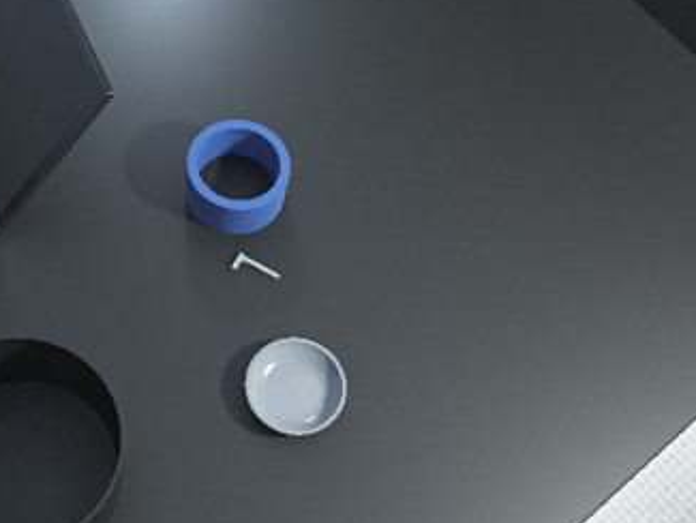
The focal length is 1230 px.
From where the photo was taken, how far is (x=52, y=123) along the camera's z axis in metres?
1.014

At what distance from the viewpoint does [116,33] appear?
1197mm

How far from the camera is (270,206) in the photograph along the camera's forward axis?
110.0cm

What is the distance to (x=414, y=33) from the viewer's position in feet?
4.116

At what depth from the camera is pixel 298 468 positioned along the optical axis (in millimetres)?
1038

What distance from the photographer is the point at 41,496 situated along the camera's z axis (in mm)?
988

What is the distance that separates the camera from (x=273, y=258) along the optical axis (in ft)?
3.668

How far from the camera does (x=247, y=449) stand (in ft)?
3.404

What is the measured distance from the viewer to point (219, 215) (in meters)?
1.094
